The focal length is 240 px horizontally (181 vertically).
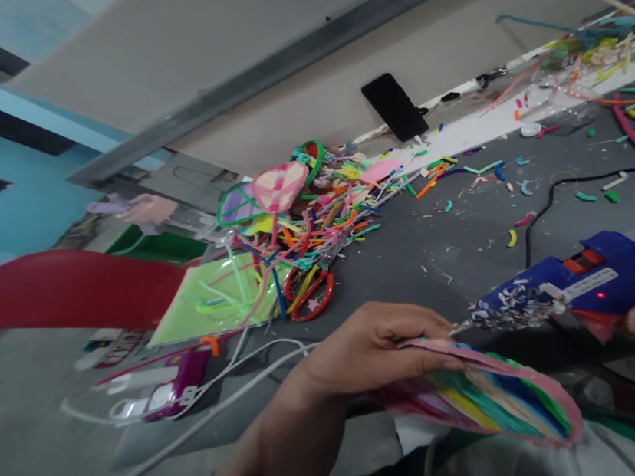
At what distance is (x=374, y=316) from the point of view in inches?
7.00

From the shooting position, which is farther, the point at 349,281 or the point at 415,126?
the point at 415,126

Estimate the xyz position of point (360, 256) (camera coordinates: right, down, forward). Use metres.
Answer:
(0.071, 0.045, 0.438)

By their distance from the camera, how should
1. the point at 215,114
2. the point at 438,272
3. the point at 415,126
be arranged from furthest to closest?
the point at 215,114
the point at 415,126
the point at 438,272

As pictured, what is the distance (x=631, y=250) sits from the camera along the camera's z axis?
0.07 meters

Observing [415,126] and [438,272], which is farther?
[415,126]

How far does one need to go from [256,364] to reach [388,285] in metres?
0.26

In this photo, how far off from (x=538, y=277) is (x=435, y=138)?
51.0 centimetres

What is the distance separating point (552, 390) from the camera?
124 millimetres

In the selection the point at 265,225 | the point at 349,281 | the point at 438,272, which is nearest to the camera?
the point at 438,272

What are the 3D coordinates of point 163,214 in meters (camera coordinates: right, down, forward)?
(-0.289, -0.068, 0.683)

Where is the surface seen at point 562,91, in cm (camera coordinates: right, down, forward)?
(42.0, -36.2, 29.1)

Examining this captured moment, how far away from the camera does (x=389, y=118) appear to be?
50.1 cm

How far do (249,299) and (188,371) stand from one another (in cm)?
14.8

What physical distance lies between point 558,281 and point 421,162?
17.57 inches

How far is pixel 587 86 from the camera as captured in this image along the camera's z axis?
26.5 cm

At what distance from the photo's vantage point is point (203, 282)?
718mm

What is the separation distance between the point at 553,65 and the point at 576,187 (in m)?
0.41

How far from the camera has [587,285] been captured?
0.08 meters

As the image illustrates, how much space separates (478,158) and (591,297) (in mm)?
395

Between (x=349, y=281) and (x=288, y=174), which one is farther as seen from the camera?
(x=288, y=174)

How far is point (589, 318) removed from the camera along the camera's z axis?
96 millimetres

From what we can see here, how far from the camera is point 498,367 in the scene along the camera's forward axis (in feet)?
0.43
